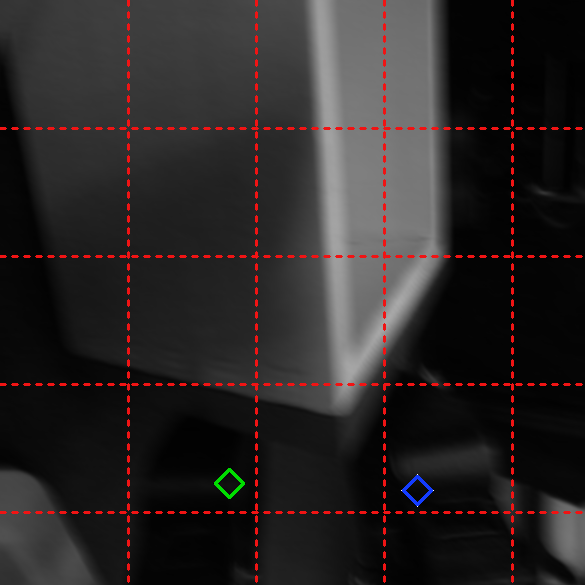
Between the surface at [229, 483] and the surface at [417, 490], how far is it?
Roughly 1.5 in
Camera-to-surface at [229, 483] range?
Roughly 2.7 in
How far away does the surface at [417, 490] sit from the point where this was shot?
Roughly 2.8 in
